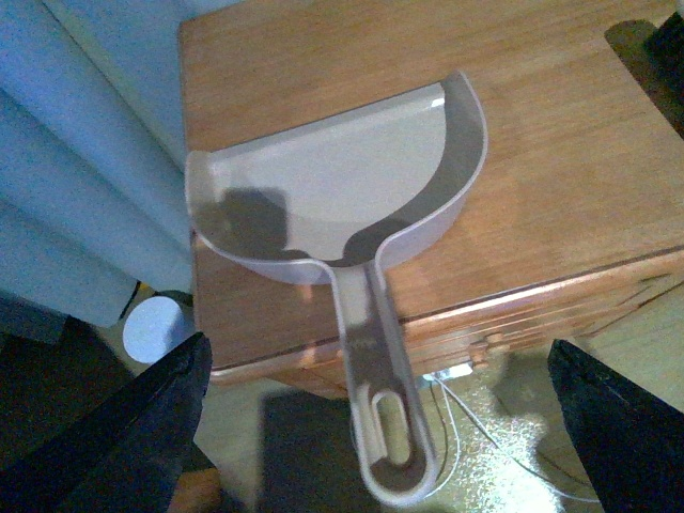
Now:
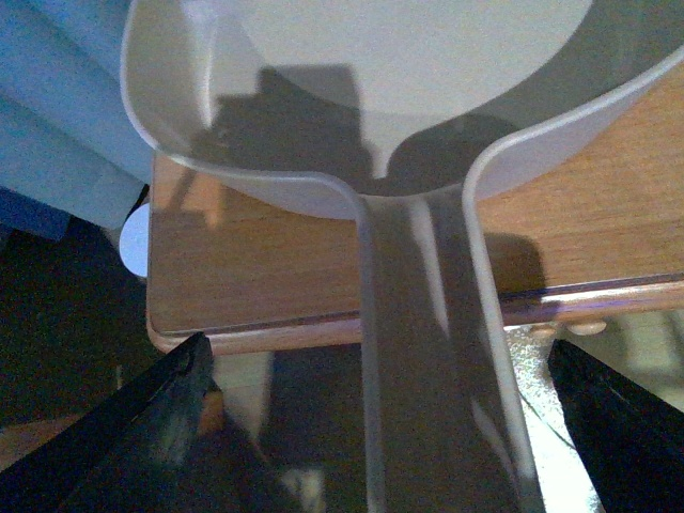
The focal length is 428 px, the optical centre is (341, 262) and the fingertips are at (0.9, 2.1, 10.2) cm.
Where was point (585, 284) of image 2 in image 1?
[457, 304]
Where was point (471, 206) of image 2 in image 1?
[380, 271]
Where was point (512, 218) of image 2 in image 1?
[415, 273]
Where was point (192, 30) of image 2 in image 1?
[214, 178]
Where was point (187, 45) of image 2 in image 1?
[212, 187]
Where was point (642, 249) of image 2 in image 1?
[482, 282]
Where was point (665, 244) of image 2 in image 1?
[492, 278]
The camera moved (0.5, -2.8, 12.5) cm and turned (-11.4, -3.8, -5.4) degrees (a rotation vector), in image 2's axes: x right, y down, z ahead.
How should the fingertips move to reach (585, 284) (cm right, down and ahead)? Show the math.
Same point in image 1: (457, 304)
Lens distortion: small
Corrected for the turn = (457, 304) rotated by (11.4, 3.8, 5.4) degrees = (487, 231)
Disparity in x = 487 − 585 = -98 px
Pixels from centre = 487 − 341 = 146 px
Depth = (focal length × move right − pixels from centre × move ahead) ÷ disparity = (428 × 0.5 − 146 × 12.5) ÷ (-98) = (214 − 1825) ÷ (-98) = -1611 ÷ (-98) = 16.4 cm
Right of the camera = (x − centre x) × depth ÷ focal length = (585 − 341) × 16.4 ÷ 428 = 9.3 cm
Down from the camera = (y − centre y) × depth ÷ focal length = (284 − 262) × 16.4 ÷ 428 = 0.8 cm
Offset = (right, down, depth) − fingertips = (9.3, 0.8, 16.4) − (0.9, 2.1, 10.2) = (8.4, -1.3, 6.2) cm
Between the fingers? no
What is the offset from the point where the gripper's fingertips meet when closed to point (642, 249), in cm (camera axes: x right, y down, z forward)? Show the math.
Same point in image 1: (482, 282)
Lens distortion: small
Corrected for the turn = (482, 282) rotated by (11.4, 3.8, 5.4) degrees = (517, 211)
Disparity in x = 517 − 642 = -125 px
Pixels from centre = 517 − 341 = 176 px
Depth = (focal length × move right − pixels from centre × move ahead) ÷ disparity = (428 × 0.5 − 176 × 12.5) ÷ (-125) = (214 − 2200) ÷ (-125) = -1986 ÷ (-125) = 15.9 cm
Right of the camera = (x − centre x) × depth ÷ focal length = (642 − 341) × 15.9 ÷ 428 = 11.2 cm
Down from the camera = (y − centre y) × depth ÷ focal length = (249 − 262) × 15.9 ÷ 428 = -0.5 cm
Offset = (right, down, depth) − fingertips = (11.2, -0.5, 15.9) − (0.9, 2.1, 10.2) = (10.3, -2.6, 5.7) cm
Between the fingers? no
